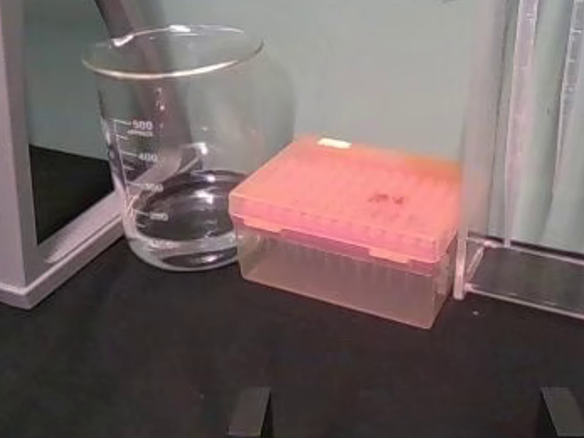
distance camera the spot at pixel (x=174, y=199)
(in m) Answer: The spot at pixel (x=174, y=199) sits about 0.362 metres away.
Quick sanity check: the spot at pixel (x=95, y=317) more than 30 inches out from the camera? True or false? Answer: False
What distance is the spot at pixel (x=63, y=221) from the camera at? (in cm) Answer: Approximately 44.4 centimetres.
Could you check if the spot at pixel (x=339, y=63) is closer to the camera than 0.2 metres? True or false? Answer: False
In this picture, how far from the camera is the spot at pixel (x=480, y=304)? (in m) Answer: About 0.339 metres from the camera.
